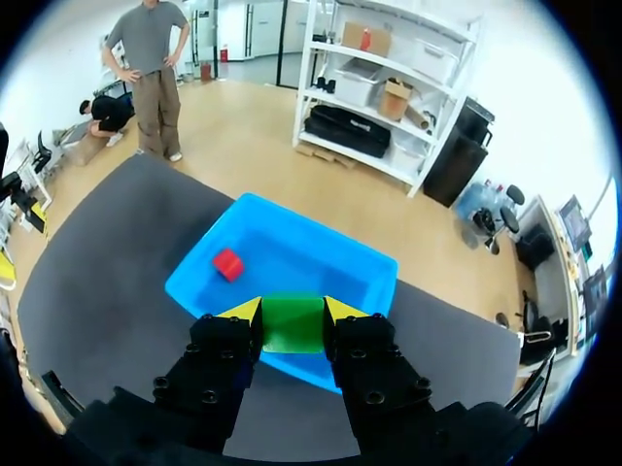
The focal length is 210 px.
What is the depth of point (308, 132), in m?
1.60
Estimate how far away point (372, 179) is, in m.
1.60
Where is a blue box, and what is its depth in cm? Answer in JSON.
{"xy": [321, 263], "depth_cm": 29.8}
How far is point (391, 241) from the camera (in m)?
1.25
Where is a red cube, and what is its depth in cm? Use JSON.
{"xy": [229, 265], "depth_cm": 25.0}
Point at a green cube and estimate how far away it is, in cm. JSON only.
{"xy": [292, 323], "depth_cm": 10.3}
